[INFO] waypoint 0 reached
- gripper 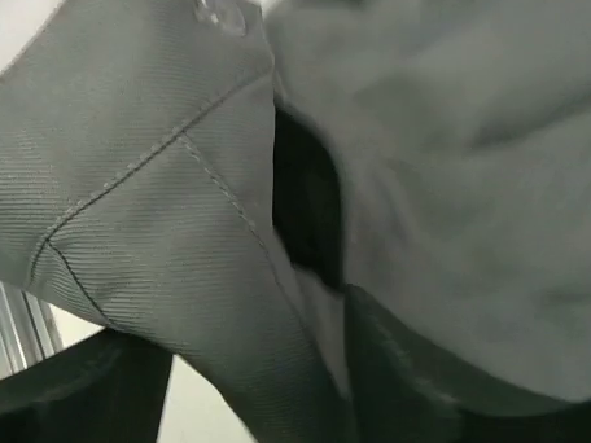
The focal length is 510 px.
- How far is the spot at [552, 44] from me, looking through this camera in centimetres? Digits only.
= 29.9
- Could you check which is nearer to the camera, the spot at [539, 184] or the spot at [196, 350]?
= spot at [196, 350]
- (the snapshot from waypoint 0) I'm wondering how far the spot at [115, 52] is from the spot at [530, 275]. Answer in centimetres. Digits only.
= 24.1
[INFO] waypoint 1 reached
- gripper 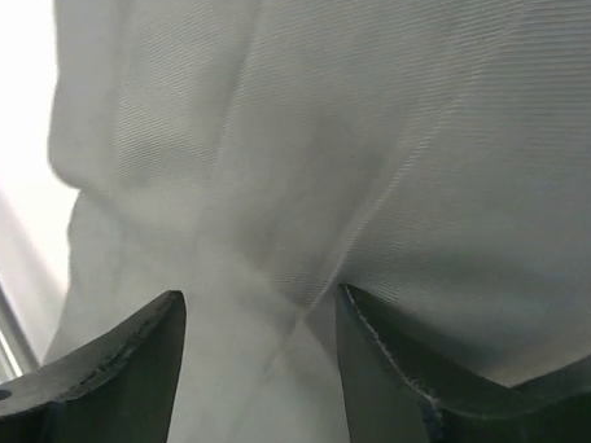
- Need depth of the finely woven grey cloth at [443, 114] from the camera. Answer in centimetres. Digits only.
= 12.5
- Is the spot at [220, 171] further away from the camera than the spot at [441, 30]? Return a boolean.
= True
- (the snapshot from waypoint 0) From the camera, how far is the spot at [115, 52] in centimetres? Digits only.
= 10.7
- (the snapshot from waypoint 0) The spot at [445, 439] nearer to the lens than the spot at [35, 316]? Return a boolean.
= True
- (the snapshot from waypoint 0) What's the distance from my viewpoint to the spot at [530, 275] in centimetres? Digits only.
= 27.3
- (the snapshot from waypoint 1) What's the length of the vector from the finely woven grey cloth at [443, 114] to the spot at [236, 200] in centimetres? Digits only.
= 7.7
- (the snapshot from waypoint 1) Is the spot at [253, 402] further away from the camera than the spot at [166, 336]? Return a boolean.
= True
